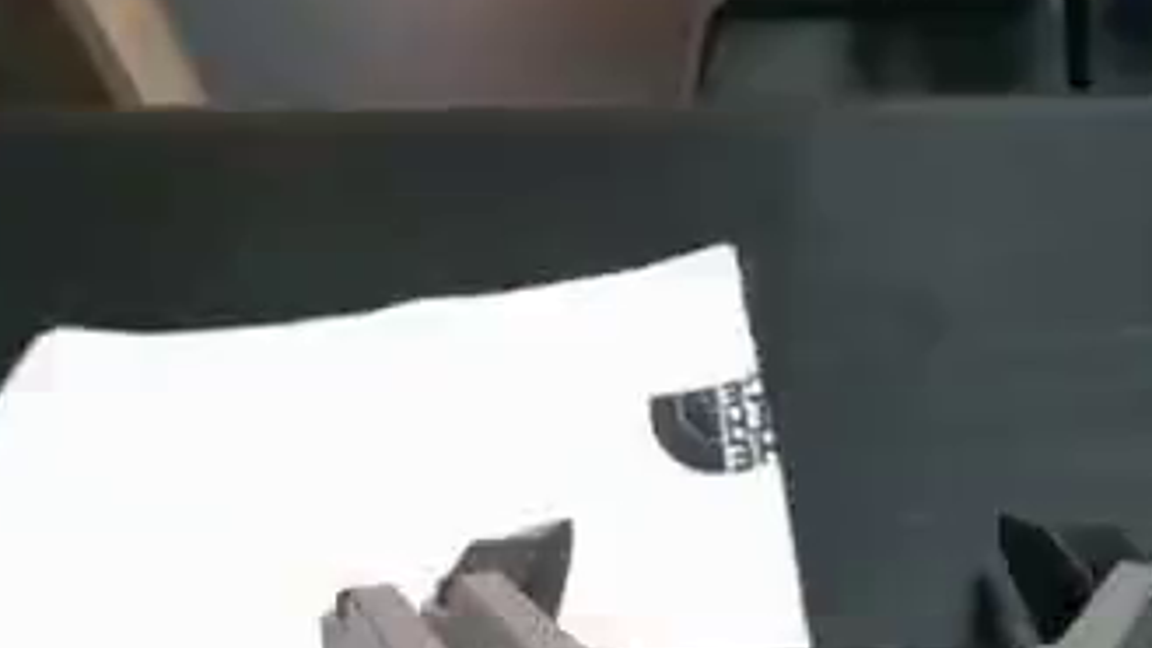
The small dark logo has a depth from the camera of 26.0 cm.
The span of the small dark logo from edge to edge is 2.5 cm.
